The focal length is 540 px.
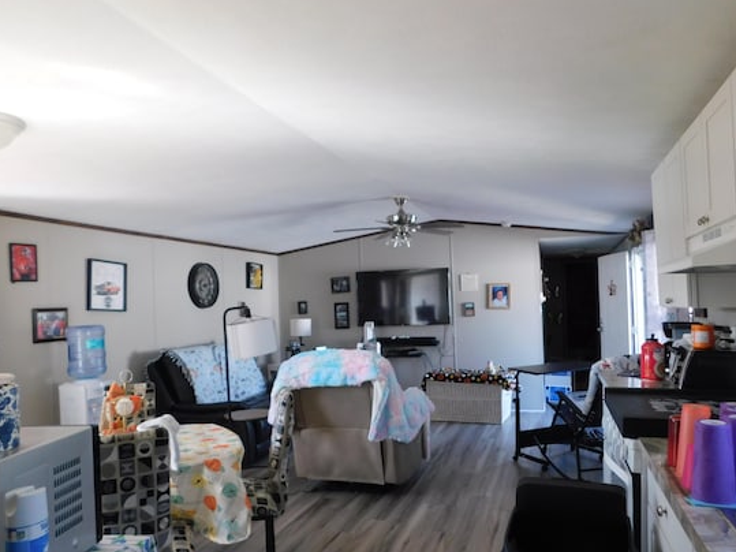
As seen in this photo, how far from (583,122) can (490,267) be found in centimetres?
500

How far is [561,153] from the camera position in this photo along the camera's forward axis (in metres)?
3.02

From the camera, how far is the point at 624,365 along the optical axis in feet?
12.8

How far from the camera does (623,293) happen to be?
5.86m

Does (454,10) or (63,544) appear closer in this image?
(63,544)

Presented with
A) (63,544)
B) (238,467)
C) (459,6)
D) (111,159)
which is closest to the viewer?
(63,544)

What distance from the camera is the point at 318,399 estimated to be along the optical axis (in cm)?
404

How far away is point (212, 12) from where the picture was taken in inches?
69.2

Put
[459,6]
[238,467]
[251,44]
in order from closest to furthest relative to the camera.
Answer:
[459,6]
[251,44]
[238,467]

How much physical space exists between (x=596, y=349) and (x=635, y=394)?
22.9 ft

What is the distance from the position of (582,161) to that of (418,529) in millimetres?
2479

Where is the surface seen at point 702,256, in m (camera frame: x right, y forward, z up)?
(1.26, 2.00, 0.07)

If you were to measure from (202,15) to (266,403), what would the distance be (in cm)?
475

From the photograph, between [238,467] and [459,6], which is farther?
[238,467]

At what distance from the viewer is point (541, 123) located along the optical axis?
251 centimetres

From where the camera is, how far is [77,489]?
3.77ft

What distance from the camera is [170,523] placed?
6.35ft

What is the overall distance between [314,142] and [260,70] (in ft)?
4.08

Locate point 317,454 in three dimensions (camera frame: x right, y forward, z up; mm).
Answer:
(-386, 4144, -1371)

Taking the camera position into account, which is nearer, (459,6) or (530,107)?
(459,6)

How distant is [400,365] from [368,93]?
562 cm

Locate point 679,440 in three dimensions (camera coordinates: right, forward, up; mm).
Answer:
(921, 1556, -487)

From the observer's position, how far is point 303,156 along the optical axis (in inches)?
149
